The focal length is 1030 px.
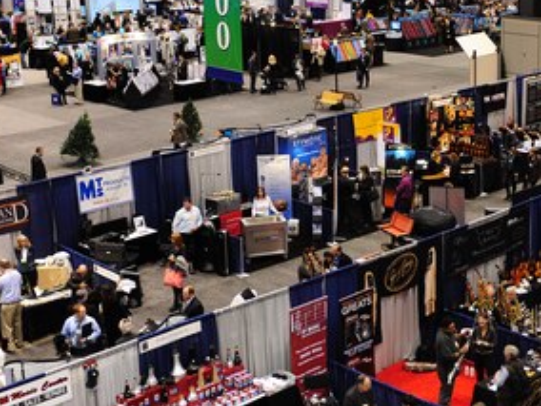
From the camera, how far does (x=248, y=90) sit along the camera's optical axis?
33348 millimetres

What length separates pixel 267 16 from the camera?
39.0 meters

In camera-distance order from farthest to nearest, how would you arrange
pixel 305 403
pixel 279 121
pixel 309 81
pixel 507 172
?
pixel 309 81
pixel 279 121
pixel 507 172
pixel 305 403

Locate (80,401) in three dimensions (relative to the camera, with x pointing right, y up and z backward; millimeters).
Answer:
(-2008, -2126, -11475)

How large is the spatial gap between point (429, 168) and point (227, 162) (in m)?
4.65

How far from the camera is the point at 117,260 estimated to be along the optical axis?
18.1 metres

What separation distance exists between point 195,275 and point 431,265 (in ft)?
17.6

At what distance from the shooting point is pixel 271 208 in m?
19.3

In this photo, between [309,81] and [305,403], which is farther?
[309,81]

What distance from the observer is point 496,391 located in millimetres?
11823

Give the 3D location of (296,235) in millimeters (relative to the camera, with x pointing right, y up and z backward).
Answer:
(502, -618, -19845)

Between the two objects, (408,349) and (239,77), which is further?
(239,77)

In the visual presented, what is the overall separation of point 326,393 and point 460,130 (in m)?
12.2

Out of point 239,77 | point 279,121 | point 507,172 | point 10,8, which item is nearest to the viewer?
point 239,77

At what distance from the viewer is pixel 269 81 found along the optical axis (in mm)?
32754

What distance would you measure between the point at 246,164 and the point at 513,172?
5890mm

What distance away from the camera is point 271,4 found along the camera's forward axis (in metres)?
42.2

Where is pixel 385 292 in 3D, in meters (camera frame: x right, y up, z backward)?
(1.59, -1.24, -14.18)

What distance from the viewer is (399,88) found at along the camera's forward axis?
33.1 metres

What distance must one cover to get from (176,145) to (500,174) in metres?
7.17

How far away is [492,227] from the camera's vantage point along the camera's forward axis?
15.6 meters

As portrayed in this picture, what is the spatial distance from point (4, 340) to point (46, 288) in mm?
1166

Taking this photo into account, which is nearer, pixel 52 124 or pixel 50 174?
pixel 50 174
